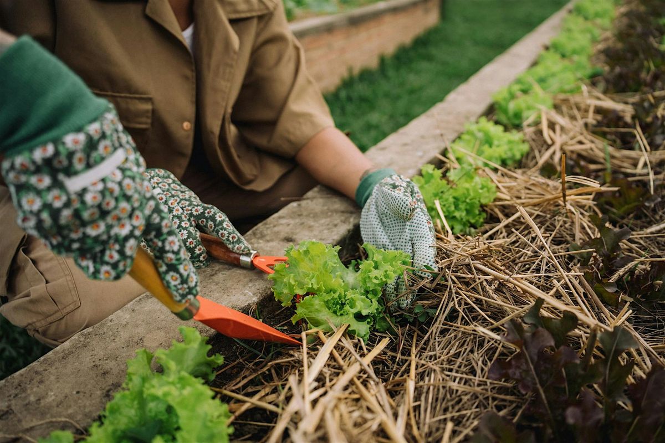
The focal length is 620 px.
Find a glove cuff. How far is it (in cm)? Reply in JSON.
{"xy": [370, 185], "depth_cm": 102.3}
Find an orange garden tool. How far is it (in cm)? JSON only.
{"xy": [203, 307], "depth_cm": 76.7}
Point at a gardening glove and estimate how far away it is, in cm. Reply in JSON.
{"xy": [397, 225], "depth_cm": 96.2}
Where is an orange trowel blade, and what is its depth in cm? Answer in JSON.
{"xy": [238, 323], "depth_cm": 77.9}
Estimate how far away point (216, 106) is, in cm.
102.6
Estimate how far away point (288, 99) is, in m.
1.119
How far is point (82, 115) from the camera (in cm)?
58.8
